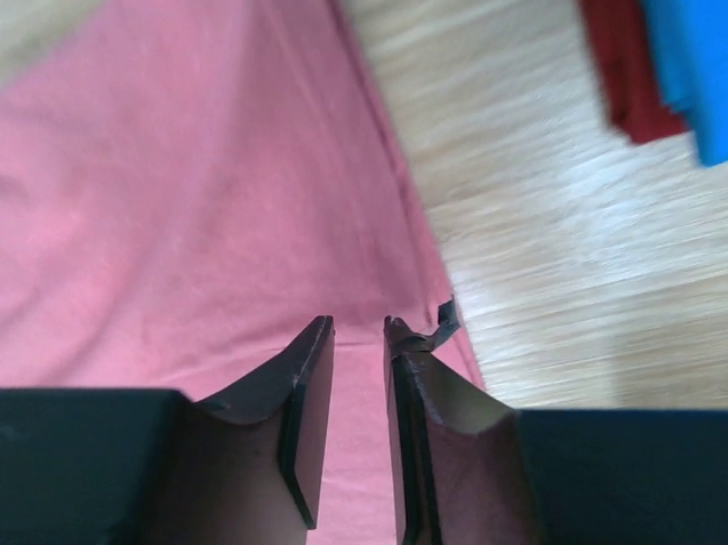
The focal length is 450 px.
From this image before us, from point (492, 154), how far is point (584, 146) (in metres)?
0.031

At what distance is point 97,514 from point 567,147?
16.4 centimetres

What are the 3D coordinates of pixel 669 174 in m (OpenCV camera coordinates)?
(0.105, -0.034, 0.152)

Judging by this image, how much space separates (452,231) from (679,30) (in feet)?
0.297

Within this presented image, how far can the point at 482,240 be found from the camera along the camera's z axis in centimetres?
17.3

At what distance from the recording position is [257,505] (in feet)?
0.202

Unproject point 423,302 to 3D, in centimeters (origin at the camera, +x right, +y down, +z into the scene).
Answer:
(2.5, 1.2, 18.7)

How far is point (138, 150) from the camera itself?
0.597 feet

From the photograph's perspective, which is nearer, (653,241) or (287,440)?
(287,440)

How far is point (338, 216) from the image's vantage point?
17.8 centimetres

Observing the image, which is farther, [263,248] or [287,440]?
[263,248]

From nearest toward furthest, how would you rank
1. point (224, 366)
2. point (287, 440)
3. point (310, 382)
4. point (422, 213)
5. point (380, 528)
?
1. point (287, 440)
2. point (310, 382)
3. point (422, 213)
4. point (224, 366)
5. point (380, 528)

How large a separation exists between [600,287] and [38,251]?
0.251 m

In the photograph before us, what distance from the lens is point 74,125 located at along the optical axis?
0.598ft

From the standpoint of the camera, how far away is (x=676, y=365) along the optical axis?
0.181 metres

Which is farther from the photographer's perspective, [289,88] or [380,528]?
[380,528]

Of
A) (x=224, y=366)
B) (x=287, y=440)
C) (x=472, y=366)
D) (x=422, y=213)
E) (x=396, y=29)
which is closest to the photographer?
(x=287, y=440)

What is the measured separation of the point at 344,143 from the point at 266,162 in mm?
32

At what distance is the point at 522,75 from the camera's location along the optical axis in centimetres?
14.7

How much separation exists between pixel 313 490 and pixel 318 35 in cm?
14.1

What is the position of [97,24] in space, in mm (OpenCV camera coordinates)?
(-98, -92, 164)

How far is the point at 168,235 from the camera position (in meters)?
0.196

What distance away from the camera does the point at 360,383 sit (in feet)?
0.696
